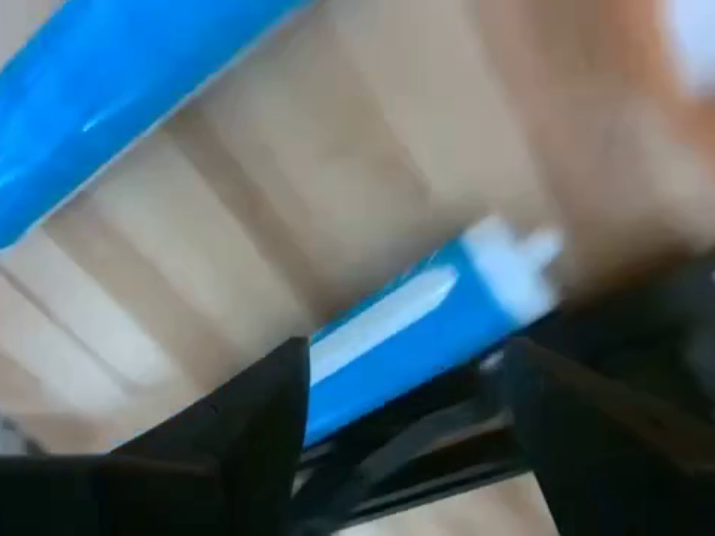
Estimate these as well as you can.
Input: How far do I need to slide sideways to line up with the blue tube at pixel 119,57? Answer in centimetres.
Output: left 9.2cm
Input: Project the fingertip-to-blue tube at pixel 119,57 vector onto the approach axis: how long is it? Answer in centimetres.
Output: about 7.9cm
